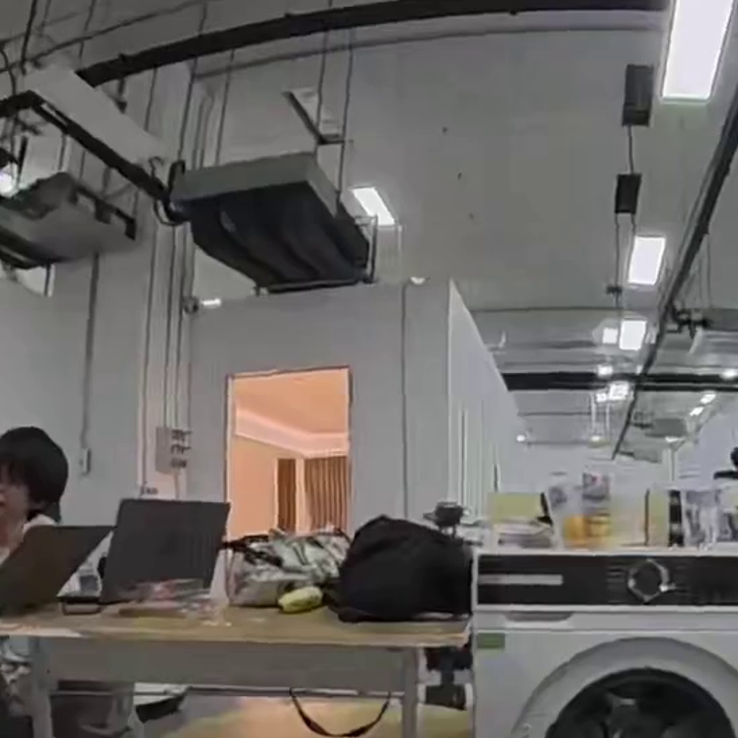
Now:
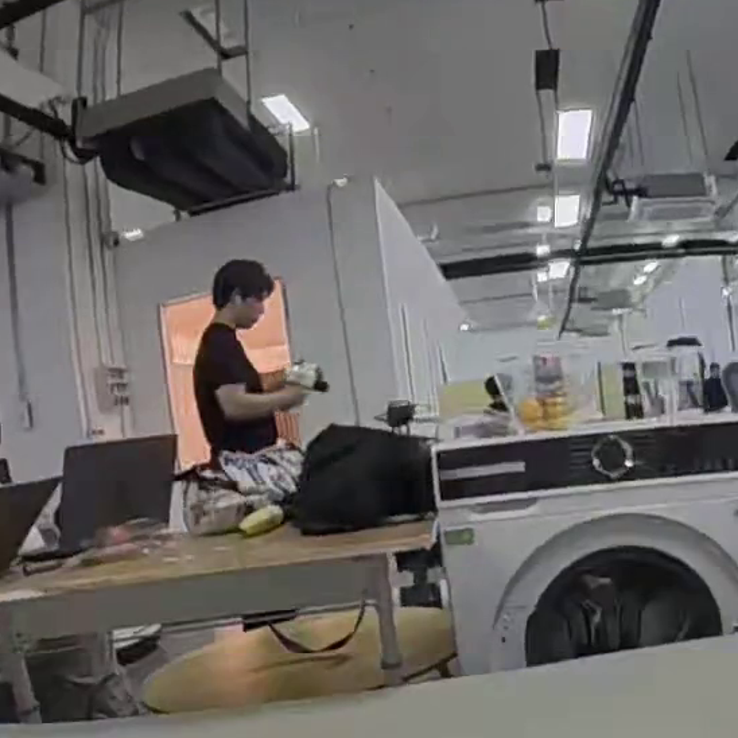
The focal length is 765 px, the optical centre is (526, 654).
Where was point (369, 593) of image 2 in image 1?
[396, 684]
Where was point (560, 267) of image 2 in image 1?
[620, 390]
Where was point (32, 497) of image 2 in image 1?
[82, 541]
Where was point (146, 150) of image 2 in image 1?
[235, 222]
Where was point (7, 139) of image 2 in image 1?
[104, 189]
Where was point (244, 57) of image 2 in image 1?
[340, 145]
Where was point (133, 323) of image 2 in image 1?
[201, 390]
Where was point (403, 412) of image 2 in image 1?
[451, 514]
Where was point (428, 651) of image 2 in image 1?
out of view
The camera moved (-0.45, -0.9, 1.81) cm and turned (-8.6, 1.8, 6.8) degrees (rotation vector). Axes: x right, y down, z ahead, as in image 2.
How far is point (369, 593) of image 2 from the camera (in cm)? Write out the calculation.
In image 1: (396, 684)
Lens distortion: small
Without the rotation = (396, 684) rotated by (8.6, -1.8, -6.8) degrees = (368, 586)
Parallax in y = 586 − 593 = -7 px, too small to triangulate
Depth ≈ 129.7 cm
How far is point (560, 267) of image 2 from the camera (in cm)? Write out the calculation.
In image 1: (620, 390)
Lens distortion: too large to triangulate
Depth ≈ 741.9 cm
